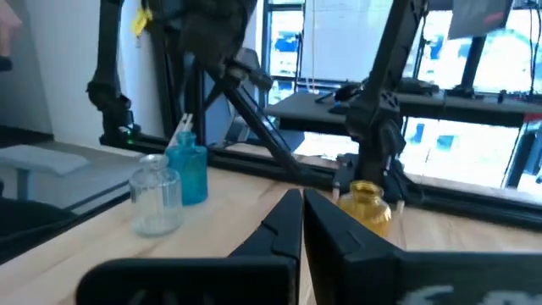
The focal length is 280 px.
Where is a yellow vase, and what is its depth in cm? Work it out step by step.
Pixel: (362, 203)
Edge pixels: (350, 191), (391, 221)
Apparent size = √((391 - 350)² + (221 - 191)²) = 51 px
Actual size ≈ 5.3 cm
Depth = focal length · actual size / apparent size = 280 · 5.3 / 51 = 29.1 cm
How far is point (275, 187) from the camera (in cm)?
51.2
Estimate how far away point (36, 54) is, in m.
2.757
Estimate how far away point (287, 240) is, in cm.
6.5
